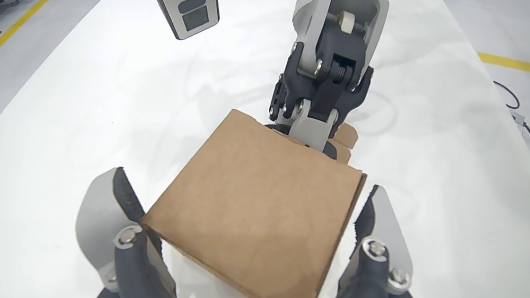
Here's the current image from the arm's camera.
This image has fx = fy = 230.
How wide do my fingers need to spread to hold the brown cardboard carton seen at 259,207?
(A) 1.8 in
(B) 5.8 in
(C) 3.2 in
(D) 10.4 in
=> C
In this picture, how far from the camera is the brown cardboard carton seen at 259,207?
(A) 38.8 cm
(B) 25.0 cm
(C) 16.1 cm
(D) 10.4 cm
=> D
